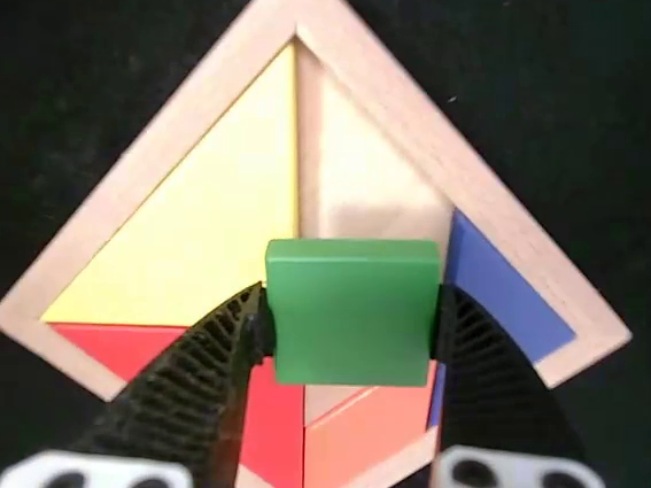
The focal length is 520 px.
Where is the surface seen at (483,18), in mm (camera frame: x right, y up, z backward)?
(34, 48, -111)

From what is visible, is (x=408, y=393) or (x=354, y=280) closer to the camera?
(x=354, y=280)

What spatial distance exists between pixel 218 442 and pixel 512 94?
0.312ft

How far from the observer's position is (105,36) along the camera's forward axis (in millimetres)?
115

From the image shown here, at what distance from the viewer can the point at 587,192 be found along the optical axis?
128mm

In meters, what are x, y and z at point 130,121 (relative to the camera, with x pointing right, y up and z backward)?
(-0.046, 0.029, -0.123)

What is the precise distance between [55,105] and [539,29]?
11.0 centimetres

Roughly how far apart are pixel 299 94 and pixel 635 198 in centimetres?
8.6

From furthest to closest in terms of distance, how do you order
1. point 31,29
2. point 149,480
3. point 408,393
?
point 408,393 → point 31,29 → point 149,480

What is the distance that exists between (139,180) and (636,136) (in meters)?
0.118

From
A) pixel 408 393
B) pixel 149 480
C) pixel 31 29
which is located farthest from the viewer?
pixel 408 393

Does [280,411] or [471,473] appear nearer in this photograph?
[471,473]

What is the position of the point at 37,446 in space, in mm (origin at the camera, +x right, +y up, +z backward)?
(-95, -66, -173)

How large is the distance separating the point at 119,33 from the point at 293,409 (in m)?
0.112

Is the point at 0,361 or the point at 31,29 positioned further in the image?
the point at 0,361

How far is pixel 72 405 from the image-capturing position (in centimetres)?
16.4

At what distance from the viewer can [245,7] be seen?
4.39 inches

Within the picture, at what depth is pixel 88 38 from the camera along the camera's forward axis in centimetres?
11.5

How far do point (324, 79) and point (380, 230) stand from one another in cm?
4.0

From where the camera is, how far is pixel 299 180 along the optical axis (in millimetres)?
127

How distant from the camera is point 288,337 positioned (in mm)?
124

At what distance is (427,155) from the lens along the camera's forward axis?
123mm

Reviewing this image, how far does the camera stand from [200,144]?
0.122m
